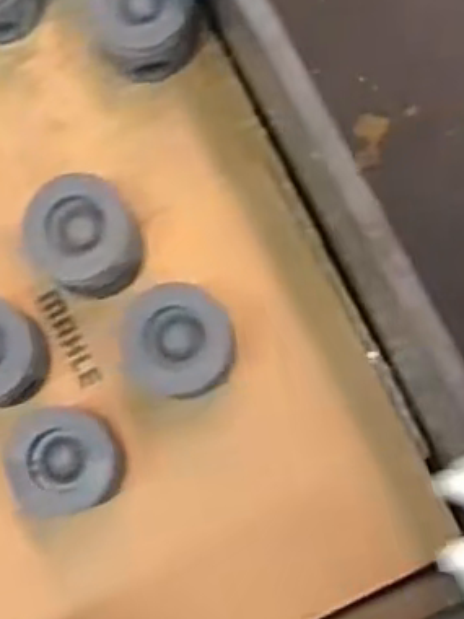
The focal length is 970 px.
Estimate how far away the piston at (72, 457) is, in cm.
83.1
